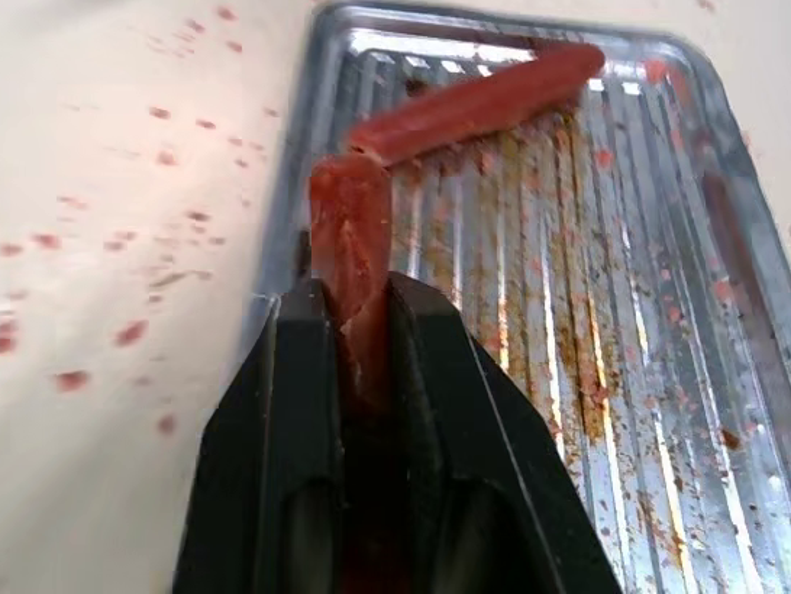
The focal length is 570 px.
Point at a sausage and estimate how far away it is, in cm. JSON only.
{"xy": [497, 102], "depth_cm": 17.6}
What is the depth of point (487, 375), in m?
0.069
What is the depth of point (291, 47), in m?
0.202
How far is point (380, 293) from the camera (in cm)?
8.4
